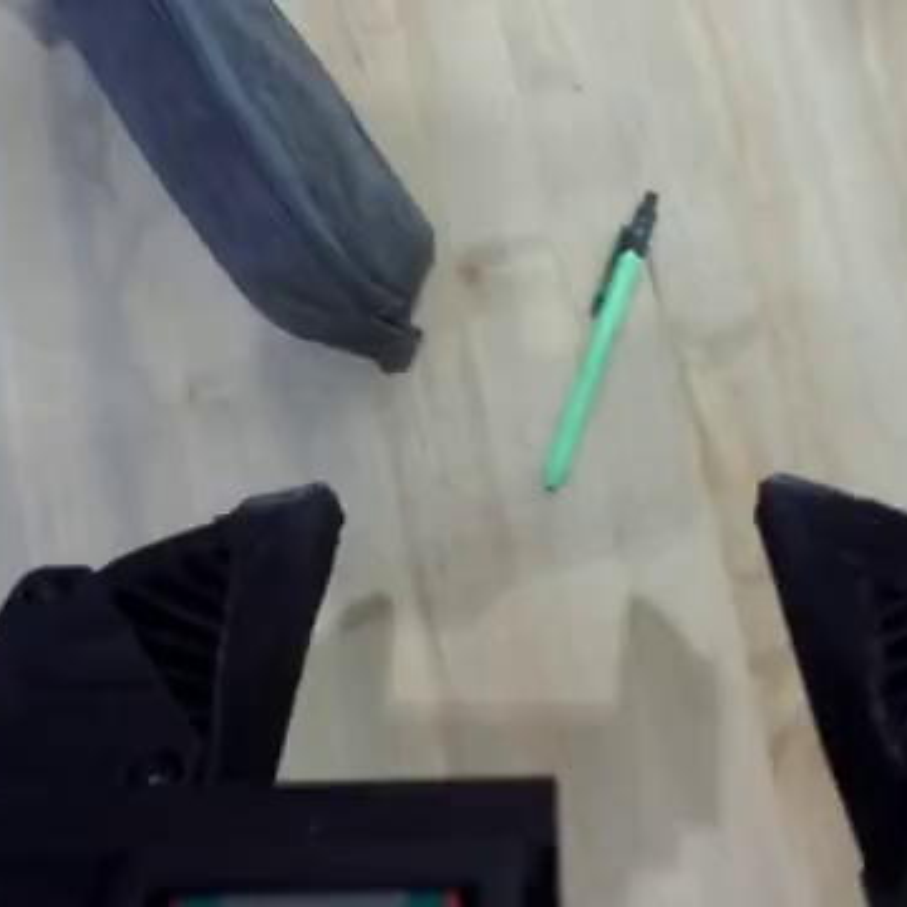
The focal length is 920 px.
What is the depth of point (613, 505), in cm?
40.7
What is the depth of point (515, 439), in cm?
40.5
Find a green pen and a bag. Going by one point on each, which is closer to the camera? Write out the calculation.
Green pen: pixel (628, 253), depth ≈ 41.9 cm
Bag: pixel (283, 185), depth ≈ 31.8 cm
Depths: 31.8 < 41.9
Closer to the camera: bag
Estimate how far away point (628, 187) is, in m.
0.433
